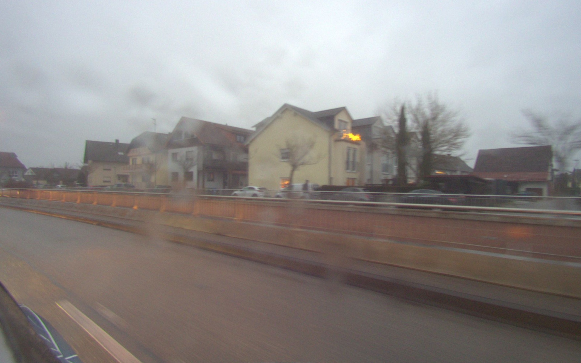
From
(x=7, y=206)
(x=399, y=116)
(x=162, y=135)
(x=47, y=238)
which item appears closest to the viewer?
(x=47, y=238)

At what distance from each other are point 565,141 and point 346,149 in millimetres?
17415

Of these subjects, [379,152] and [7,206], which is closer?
[7,206]

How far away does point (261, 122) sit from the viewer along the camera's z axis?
113 feet

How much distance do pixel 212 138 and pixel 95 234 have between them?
31895 millimetres

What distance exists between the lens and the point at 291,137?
98.3 ft

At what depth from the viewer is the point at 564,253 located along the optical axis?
9.87 metres

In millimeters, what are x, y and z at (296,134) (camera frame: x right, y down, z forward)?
(1047, -4350, 29587)

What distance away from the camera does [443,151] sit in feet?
84.9

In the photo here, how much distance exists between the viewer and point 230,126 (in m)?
47.3

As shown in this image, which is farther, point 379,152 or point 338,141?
point 379,152

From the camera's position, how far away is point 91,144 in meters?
69.7

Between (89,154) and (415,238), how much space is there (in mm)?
72424

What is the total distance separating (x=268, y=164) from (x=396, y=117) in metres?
13.3

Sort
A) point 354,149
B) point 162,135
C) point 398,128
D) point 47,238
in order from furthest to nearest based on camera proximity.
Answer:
point 162,135 → point 354,149 → point 398,128 → point 47,238

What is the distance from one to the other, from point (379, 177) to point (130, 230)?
85.9 feet

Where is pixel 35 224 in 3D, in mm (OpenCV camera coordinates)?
(-9429, 1629, 11386)

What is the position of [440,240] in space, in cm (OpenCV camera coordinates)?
(628, 236, 1228)

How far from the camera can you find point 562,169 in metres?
11.4

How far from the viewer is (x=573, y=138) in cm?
1113

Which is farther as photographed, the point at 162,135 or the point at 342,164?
the point at 162,135

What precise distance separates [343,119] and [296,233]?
623 inches

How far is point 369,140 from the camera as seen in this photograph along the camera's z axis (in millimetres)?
31584
